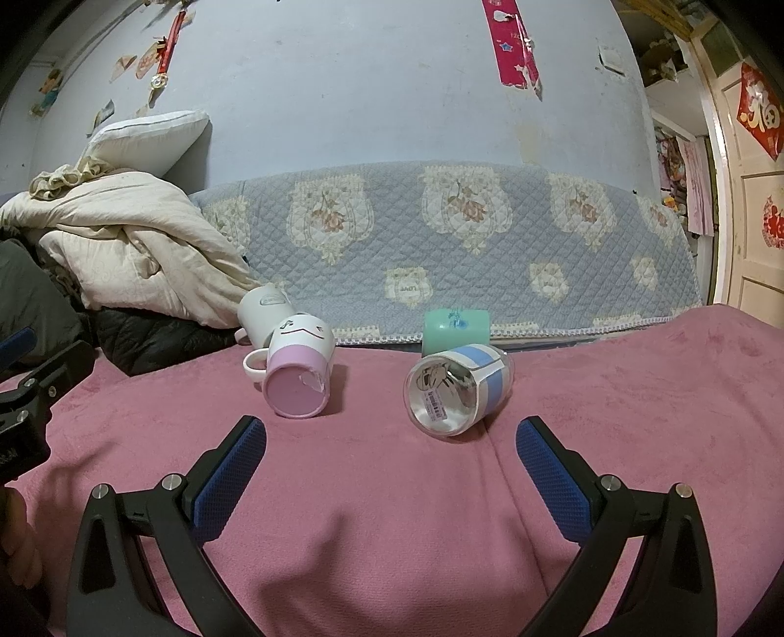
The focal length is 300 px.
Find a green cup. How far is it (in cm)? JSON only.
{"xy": [447, 328], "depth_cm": 38.8}
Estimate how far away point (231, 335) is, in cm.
45.5
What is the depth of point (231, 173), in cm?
65.9
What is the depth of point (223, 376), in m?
0.335
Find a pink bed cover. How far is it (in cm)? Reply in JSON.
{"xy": [366, 525], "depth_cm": 16.1}
